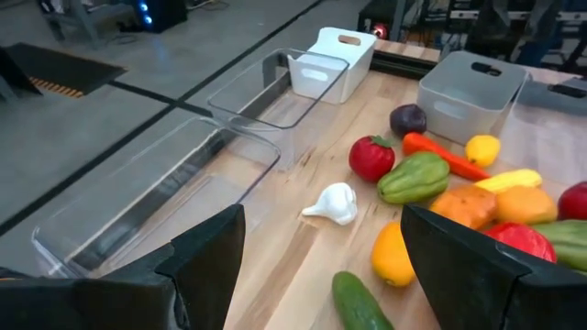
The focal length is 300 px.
Prompt: offset fingertips→the red pepper seen at (516, 235), gripper frame, all three axes
(in centimeters)
Response: 23.3 centimeters to the right, 12.5 centimeters down, 18.5 centimeters forward

Prompt: Looking at the fingertips, which is closer: the red tomato seen at (371, 155) or the red fruit seen at (573, 197)?
Response: the red tomato

Prompt: I need to line up with the white garlic. How far sideways? (in centimeters)
Response: 3.8 centimeters to the right

